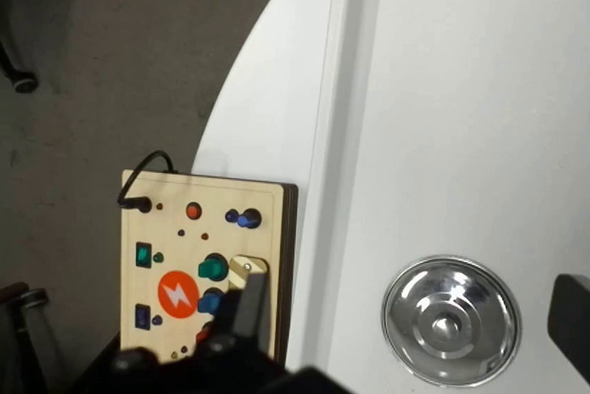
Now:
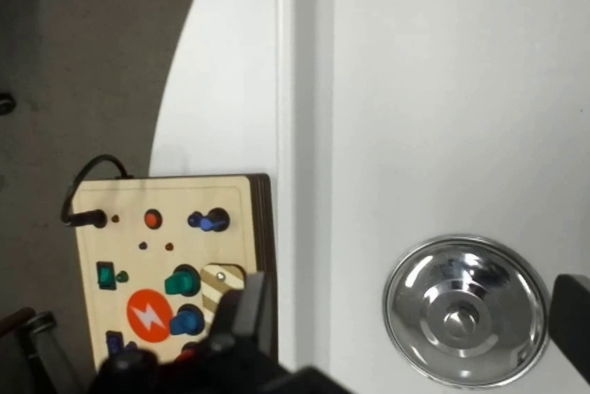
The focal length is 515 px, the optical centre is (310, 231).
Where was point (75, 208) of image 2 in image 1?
[127, 193]
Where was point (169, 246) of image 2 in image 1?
[204, 236]
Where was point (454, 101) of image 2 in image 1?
[462, 146]
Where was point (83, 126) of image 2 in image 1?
[102, 114]
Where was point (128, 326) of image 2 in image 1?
[157, 301]
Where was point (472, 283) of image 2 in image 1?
[459, 297]
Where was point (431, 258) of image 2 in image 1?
[427, 273]
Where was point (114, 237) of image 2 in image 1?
[156, 222]
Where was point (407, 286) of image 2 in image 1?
[404, 295]
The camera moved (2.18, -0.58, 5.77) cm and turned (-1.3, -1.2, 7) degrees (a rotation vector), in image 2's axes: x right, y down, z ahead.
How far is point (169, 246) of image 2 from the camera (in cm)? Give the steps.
In image 1: (204, 236)
Lens distortion: small
Without the rotation = (204, 236) rotated by (1.3, 1.2, -7) degrees = (216, 237)
Disparity in x = 216 − 169 = 47 px
Pixels from centre = 216 − 310 = -94 px
Depth = (focal length × move right − pixels from centre × move ahead) ÷ disparity = (515 × 2.18 − (-94) × 5.77) ÷ 47 = (1122.7 − (-542.38)) ÷ 47 = 1665.08 ÷ 47 = 35.4 cm
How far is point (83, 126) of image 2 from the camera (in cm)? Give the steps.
In image 1: (102, 114)
Lens distortion: small
Without the rotation = (102, 114) rotated by (1.3, 1.2, -7) degrees = (100, 128)
Disparity in x = 100 − 83 = 17 px
Pixels from centre = 100 − 310 = -210 px
Depth = (focal length × move right − pixels from centre × move ahead) ÷ disparity = (515 × 2.18 − (-210) × 5.77) ÷ 17 = (1122.7 − (-1211.7)) ÷ 17 = 2334.4 ÷ 17 = 137.3 cm
